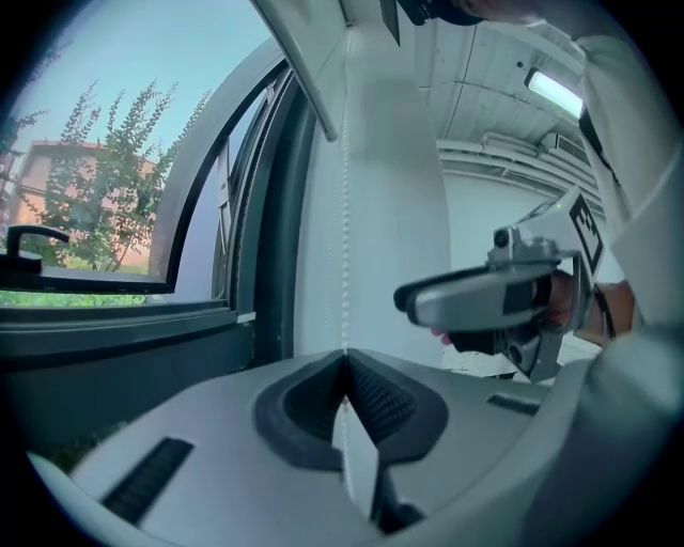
[request] the spot at pixel (370, 247) further from lens than the spot at pixel (482, 299)
[reply] Yes.
[request] What distance separates the spot at pixel (220, 342) from the camera in centimetres?
[reply] Roughly 16.7 cm.
[request] i need the depth for the spot at pixel (239, 224)
In centimetres, please.
[reply] Around 18.5 cm.
[request] Along the viewing direction, how far away is the spot at pixel (376, 341) in centimetres?
[reply] Around 21.8 cm.
